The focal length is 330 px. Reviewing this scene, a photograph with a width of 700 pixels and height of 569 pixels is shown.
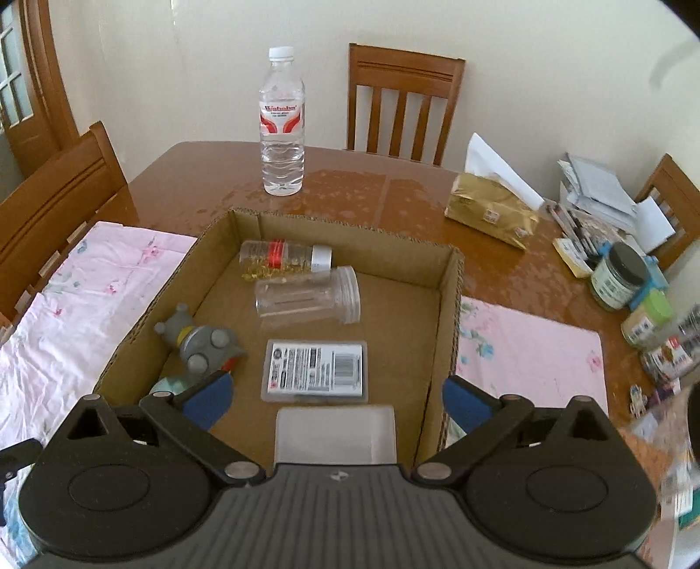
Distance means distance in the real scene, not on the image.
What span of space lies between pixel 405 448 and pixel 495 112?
45.26 inches

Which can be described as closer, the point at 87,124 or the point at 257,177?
the point at 257,177

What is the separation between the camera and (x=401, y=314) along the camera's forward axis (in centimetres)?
32.5

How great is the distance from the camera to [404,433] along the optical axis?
24.7 cm

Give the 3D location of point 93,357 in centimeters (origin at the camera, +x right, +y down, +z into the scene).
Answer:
(-27.4, 6.2, 28.1)

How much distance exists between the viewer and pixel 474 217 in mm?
416

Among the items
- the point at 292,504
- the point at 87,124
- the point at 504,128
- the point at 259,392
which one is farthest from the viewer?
the point at 87,124

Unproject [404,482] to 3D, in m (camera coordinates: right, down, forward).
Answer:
(0.012, 0.034, 0.053)

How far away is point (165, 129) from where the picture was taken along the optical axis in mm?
1243

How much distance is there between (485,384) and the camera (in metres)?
0.29

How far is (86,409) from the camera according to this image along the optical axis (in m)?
0.07

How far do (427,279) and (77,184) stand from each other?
0.62 meters

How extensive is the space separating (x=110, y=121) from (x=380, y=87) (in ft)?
4.66

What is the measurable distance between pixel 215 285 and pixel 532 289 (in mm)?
385

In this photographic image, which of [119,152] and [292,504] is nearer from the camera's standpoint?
[292,504]

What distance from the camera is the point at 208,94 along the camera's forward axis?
3.549ft

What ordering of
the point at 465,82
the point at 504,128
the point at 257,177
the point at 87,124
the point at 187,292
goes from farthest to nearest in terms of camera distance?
the point at 87,124 > the point at 504,128 > the point at 465,82 > the point at 257,177 > the point at 187,292

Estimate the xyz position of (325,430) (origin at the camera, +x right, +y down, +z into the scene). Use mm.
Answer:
(-10, 87, 209)

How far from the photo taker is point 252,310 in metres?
0.32

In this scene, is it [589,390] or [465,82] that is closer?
[589,390]

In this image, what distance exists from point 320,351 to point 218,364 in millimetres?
86

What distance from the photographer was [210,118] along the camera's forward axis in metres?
1.18

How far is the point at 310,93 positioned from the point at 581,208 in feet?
3.35
